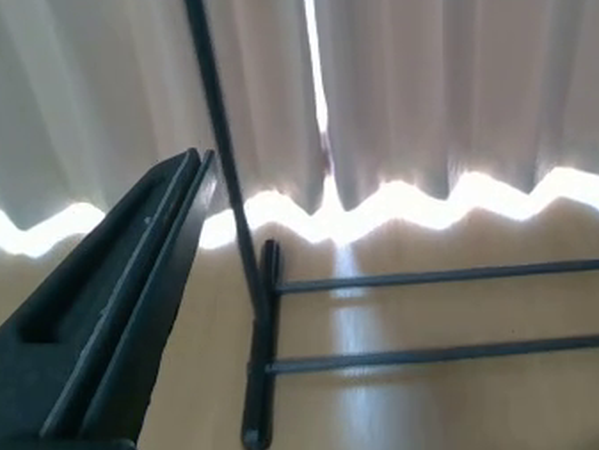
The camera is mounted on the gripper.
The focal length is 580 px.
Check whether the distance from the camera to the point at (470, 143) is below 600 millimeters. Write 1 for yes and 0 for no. 0
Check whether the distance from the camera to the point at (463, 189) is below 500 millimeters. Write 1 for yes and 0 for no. 0
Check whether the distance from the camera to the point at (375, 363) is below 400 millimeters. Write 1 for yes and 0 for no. 0
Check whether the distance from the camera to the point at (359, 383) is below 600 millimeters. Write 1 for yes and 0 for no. 0
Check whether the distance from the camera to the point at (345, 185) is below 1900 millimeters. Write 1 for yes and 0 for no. 1
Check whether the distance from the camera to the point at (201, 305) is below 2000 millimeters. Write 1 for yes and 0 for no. 1
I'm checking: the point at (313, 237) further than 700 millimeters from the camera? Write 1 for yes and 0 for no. 1
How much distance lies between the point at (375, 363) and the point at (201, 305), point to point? ~328 millimeters
